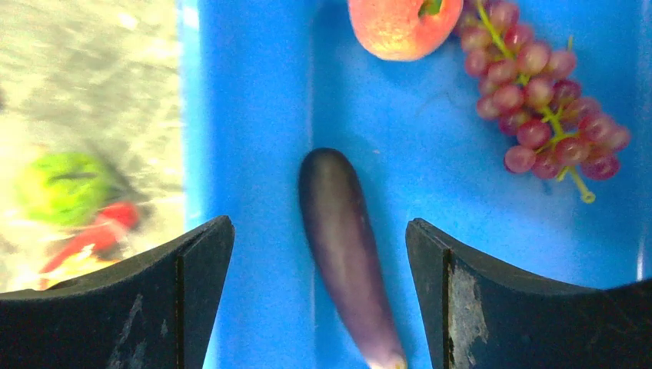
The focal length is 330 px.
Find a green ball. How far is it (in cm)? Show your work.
Position in the image: (64, 184)
Endpoints: (64, 152), (64, 225)
Size in pixels = 225 − 152 = 73 px
Real size ≈ 6.5 cm
Distance from the camera = focal length × real size / size in pixels = 330 × 6.5 / 73 = 29.4 cm
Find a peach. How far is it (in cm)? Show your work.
Position in the image: (399, 34)
Endpoints: (354, 30), (451, 30)
Size in pixels = 451 − 354 = 97 px
Real size ≈ 6.4 cm
Distance from the camera = focal length × real size / size in pixels = 330 × 6.4 / 97 = 21.8 cm
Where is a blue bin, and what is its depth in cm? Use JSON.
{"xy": [291, 92], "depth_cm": 23.4}
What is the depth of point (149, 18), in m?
0.311
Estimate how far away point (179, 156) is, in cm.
31.0
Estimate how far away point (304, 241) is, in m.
0.255
